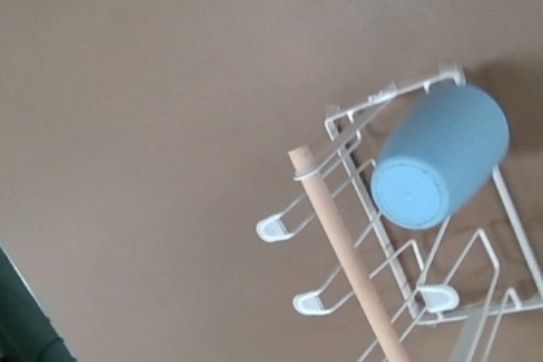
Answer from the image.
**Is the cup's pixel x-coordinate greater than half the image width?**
yes

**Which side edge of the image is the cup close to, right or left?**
right

